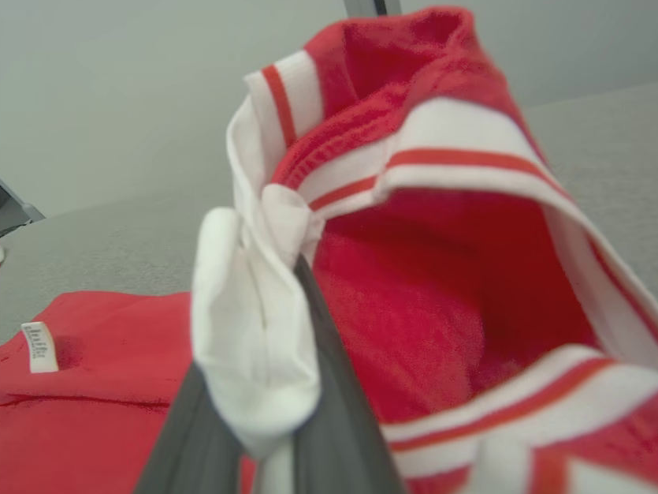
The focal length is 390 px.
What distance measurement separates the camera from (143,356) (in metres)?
0.209

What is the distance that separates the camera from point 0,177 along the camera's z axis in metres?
0.873

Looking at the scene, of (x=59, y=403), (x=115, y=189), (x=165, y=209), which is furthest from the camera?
(x=115, y=189)

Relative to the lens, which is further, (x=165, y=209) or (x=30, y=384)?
(x=165, y=209)

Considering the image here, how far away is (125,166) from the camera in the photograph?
30.32 inches

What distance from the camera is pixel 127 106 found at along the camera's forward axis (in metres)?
0.665

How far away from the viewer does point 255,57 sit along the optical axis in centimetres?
56.6

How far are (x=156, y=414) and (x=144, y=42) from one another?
1.989 ft

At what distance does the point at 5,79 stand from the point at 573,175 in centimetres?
92.8

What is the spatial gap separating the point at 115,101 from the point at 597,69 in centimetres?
74.8

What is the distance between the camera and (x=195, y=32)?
55.5 centimetres

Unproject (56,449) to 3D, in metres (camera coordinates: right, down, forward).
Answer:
(-0.144, 0.108, 0.185)

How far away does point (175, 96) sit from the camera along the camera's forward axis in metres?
0.635

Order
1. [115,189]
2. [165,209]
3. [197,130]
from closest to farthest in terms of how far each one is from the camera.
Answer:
[165,209]
[197,130]
[115,189]

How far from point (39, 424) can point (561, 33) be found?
2.139ft

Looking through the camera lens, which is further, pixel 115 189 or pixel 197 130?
pixel 115 189

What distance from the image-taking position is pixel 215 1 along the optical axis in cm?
52.0

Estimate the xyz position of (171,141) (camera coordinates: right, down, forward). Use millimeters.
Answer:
(-302, -203, 703)

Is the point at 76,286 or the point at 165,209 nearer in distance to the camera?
the point at 76,286

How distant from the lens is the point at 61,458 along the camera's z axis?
0.182 m

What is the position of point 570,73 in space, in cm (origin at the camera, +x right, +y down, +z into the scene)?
(31.1, -22.5, 53.1)

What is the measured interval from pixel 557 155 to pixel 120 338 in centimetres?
28.8

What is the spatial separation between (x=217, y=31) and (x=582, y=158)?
0.517m
